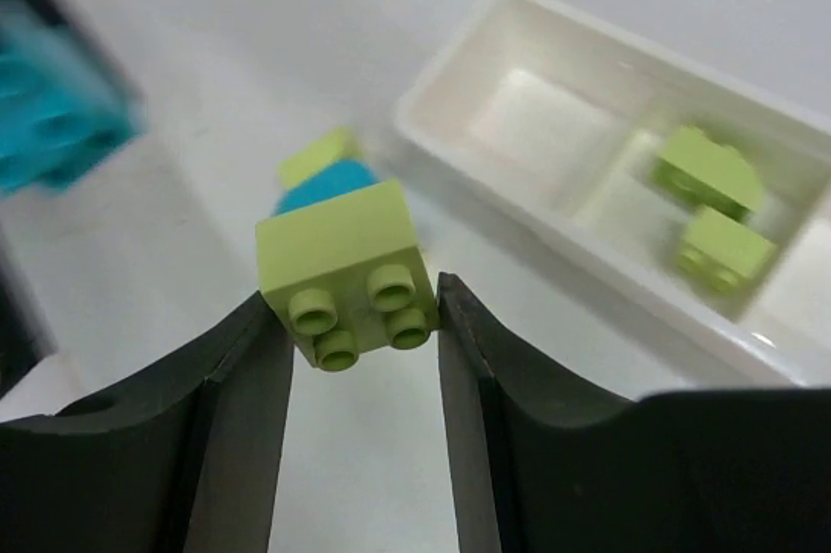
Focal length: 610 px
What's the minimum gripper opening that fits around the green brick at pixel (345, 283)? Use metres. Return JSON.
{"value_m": 0.031}

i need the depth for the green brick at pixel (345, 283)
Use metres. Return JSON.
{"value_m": 0.114}

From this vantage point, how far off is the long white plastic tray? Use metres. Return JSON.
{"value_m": 0.338}

